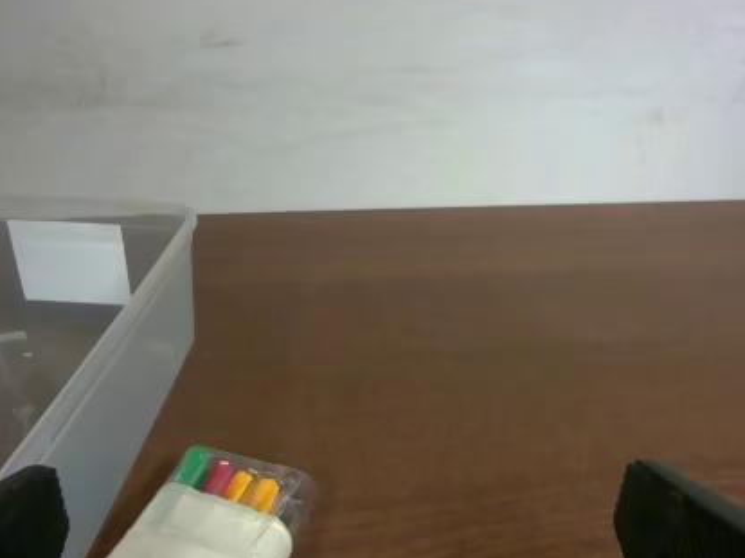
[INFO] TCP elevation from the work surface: 0.170 m
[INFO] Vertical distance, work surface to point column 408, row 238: 0.000 m
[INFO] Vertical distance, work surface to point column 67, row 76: 0.141 m
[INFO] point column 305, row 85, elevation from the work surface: 0.130 m
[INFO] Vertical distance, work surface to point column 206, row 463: 0.026 m
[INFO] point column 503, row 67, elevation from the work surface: 0.147 m
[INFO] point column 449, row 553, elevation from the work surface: 0.000 m
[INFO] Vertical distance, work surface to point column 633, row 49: 0.164 m
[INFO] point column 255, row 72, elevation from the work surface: 0.143 m
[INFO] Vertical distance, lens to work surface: 0.247 m
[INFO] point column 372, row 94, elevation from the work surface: 0.121 m
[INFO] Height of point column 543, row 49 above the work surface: 0.164 m
